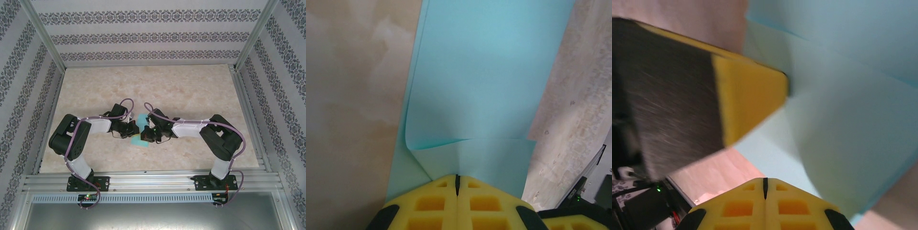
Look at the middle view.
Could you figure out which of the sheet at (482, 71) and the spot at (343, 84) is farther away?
the sheet at (482, 71)
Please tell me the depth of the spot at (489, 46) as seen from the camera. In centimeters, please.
about 8.0 cm
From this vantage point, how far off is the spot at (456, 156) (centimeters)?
about 8.9 cm
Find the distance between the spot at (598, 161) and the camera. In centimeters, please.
about 62.6 cm
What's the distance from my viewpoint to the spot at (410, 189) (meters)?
about 0.077 m
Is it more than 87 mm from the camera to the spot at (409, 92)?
nope
